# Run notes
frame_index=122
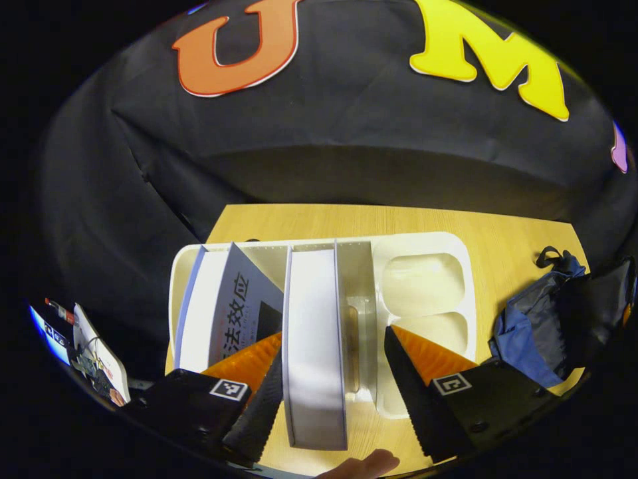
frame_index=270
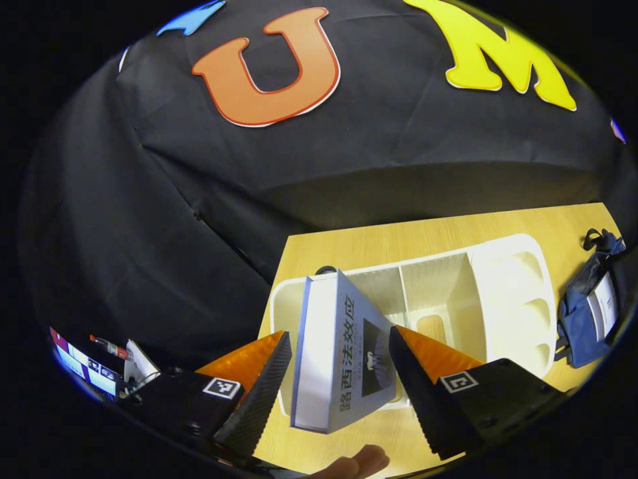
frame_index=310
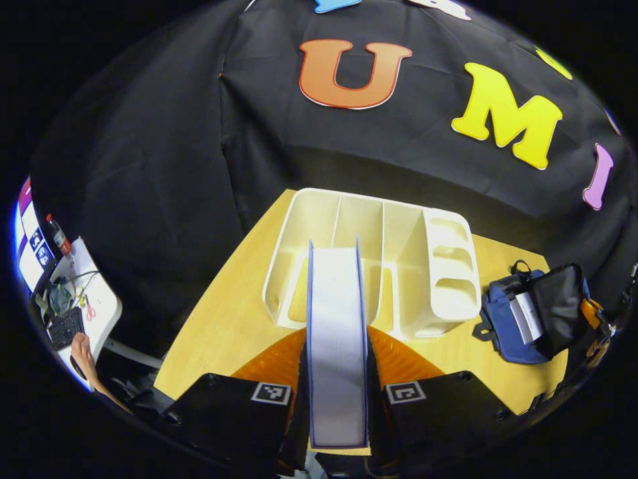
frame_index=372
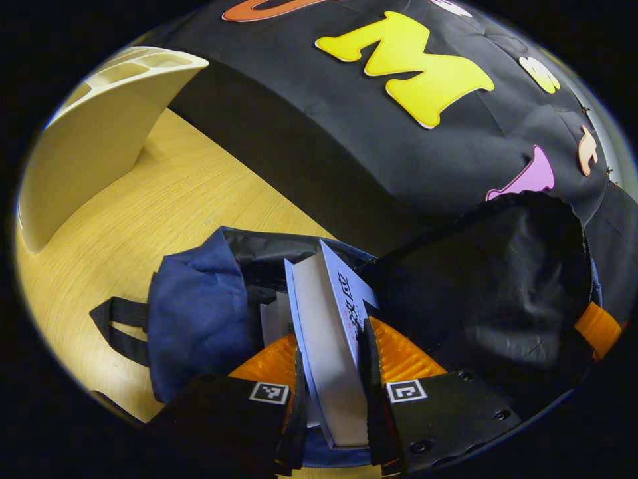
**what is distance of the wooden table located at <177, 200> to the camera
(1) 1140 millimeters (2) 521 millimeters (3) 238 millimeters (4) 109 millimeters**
(3)

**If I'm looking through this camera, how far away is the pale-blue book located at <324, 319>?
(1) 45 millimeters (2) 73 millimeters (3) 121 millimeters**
(3)

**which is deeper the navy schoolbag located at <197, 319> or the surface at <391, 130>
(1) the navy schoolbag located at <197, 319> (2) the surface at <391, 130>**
(2)

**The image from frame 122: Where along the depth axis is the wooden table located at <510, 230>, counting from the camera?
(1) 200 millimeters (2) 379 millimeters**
(2)

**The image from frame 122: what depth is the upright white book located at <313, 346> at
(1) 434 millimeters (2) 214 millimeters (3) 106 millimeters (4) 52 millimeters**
(3)

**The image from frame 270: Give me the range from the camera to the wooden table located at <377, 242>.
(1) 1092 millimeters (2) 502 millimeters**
(2)

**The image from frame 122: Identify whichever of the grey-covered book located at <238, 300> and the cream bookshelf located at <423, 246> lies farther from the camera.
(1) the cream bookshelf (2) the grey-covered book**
(1)

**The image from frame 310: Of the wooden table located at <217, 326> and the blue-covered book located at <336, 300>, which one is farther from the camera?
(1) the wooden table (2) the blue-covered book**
(1)

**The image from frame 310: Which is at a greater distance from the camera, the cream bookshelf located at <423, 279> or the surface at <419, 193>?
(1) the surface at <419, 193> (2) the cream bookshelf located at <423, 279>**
(1)

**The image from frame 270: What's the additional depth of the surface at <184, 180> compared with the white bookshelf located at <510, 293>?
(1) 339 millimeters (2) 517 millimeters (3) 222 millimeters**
(1)

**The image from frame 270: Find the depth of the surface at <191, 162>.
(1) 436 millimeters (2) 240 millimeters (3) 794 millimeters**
(1)

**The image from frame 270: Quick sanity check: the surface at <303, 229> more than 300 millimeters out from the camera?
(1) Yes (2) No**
(1)

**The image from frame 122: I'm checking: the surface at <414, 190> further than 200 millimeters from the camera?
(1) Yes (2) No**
(1)

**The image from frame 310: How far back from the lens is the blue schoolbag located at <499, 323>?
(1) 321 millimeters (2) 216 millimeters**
(1)

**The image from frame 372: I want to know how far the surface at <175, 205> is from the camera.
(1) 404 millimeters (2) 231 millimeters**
(2)

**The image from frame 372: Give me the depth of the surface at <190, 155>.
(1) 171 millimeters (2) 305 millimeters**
(2)

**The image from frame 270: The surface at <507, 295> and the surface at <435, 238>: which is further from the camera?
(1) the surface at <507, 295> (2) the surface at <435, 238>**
(2)

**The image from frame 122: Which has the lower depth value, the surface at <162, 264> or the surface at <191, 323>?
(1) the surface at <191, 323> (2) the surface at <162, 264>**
(1)

